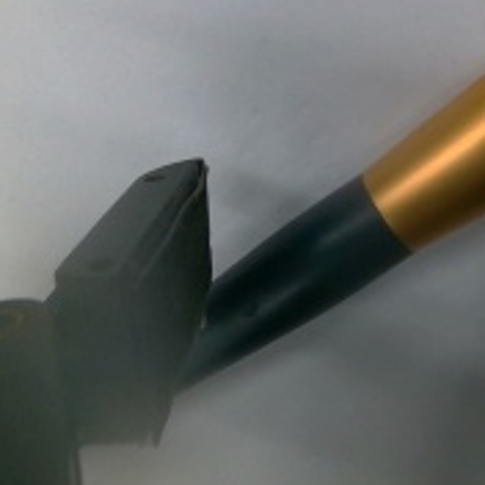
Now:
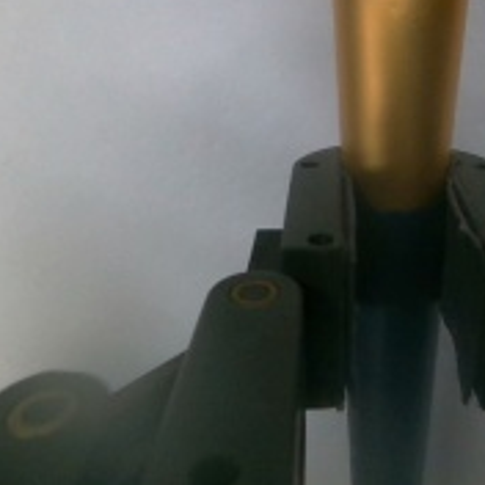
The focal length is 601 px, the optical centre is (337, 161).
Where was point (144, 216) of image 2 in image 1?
hidden
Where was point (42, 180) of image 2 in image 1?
[55, 212]
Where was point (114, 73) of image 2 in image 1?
[115, 80]
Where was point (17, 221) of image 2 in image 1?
[35, 261]
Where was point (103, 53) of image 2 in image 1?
[98, 58]
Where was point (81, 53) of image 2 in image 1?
[73, 61]
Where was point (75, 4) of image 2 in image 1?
[56, 2]
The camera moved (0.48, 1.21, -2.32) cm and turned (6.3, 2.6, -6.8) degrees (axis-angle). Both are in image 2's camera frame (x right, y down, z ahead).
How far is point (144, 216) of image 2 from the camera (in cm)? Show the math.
In image 1: hidden, so can't triangulate
Depth ≈ 14.1 cm
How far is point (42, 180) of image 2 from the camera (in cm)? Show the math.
In image 1: (55, 212)
Lens distortion: small
Corrected for the turn = (55, 212) rotated by (-6.3, -2.6, 6.8) degrees = (9, 244)
Parallax in y = 244 − 180 = 64 px
Pixels from centre = 244 − 161 = 83 px
Depth = (focal length × move down − pixels from centre × move ahead) / parallax = (601 × 1.21 − 83 × (-2.32)) / 64 = (727.21 − (-192.56)) / 64 = 919.77 / 64 = 14.4 cm
